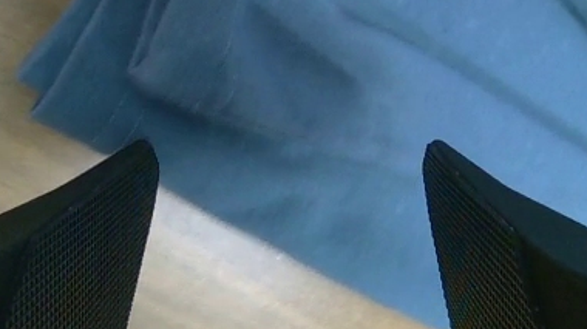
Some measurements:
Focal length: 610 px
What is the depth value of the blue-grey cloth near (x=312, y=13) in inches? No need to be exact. 6 inches.
